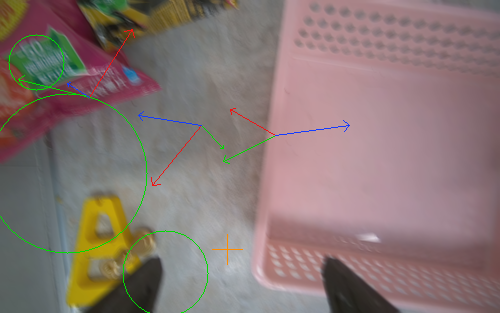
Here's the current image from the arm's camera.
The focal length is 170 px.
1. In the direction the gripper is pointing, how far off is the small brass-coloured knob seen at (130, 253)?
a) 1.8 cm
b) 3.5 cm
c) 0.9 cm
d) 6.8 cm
d) 6.8 cm
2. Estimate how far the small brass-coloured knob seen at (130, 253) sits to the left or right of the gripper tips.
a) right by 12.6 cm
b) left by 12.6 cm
b) left by 12.6 cm
